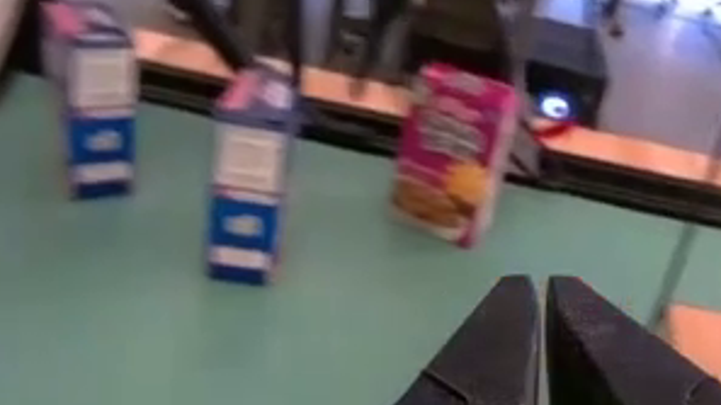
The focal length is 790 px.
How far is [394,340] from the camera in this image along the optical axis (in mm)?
501

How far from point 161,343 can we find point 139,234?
0.112m

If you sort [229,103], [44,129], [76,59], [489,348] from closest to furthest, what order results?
[489,348]
[229,103]
[76,59]
[44,129]

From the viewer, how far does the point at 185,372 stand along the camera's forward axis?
457mm

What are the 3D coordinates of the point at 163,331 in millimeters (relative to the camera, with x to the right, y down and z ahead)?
(-112, 75, 484)

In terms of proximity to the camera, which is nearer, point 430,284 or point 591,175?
point 430,284

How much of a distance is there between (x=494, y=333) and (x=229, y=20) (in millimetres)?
638

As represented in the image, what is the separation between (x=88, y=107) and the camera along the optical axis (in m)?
0.553

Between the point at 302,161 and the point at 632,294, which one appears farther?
the point at 302,161

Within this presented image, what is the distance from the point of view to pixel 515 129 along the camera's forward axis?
0.727 metres

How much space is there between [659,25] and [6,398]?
4295 mm

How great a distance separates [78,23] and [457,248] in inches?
11.97

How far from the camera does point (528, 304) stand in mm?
93

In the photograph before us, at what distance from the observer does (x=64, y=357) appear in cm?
45.6

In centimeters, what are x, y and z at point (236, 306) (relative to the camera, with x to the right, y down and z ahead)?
(-7.4, 6.5, 51.1)

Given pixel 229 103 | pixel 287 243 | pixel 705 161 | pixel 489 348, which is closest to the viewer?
pixel 489 348

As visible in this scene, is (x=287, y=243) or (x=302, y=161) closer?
(x=287, y=243)

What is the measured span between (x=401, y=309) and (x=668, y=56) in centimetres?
364.8

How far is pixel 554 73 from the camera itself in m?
2.097

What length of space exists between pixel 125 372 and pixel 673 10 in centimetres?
450.8

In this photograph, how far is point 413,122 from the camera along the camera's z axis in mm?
577

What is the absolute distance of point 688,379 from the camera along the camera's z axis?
0.071 metres

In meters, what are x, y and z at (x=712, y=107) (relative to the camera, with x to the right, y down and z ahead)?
(1.536, -0.414, 3.253)
